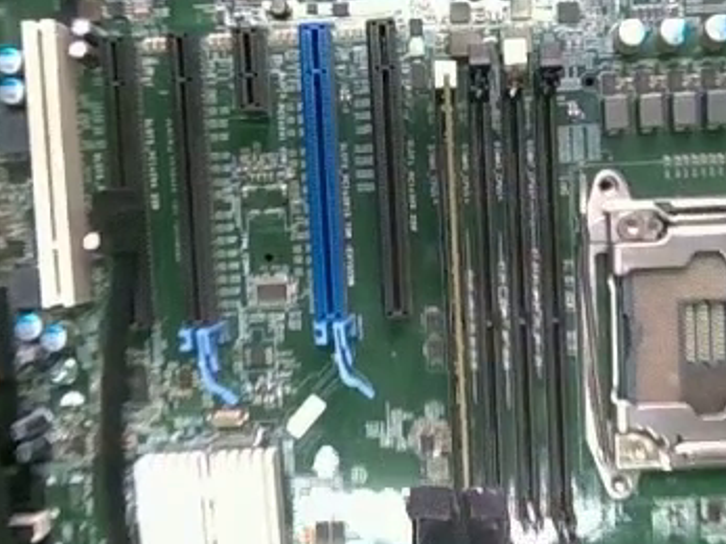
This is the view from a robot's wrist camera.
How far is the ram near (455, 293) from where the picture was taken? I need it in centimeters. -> 25.5 cm
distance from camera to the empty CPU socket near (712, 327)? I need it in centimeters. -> 25.1 cm
